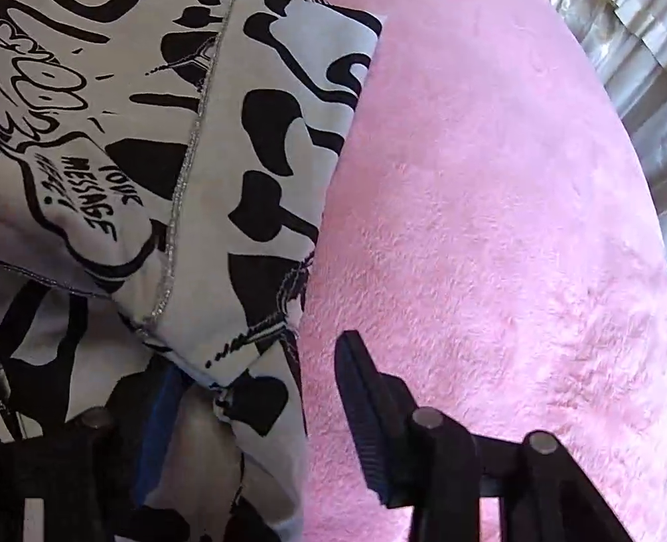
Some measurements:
[request] If I'm looking through this camera, how far away is the point at 425,145?
[reply] 8.6 inches
[request] Estimate depth: the point at 521,89.
[reply] 11.0 inches
[request] Which is farther away in this picture, the point at 93,107 or the point at 24,259?
[reply] The point at 93,107
[request] Is the point at 204,458 in front of the point at 189,186, as seen from the camera?
[reply] Yes
